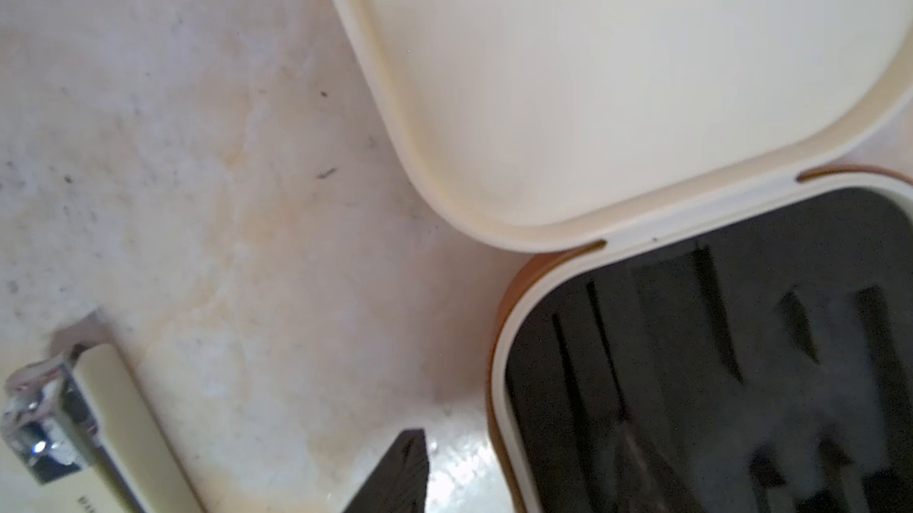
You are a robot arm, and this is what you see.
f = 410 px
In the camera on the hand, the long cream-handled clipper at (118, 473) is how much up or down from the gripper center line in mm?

7 down

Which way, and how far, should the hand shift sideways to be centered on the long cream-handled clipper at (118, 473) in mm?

98 to the left

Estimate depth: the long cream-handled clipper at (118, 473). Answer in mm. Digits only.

101

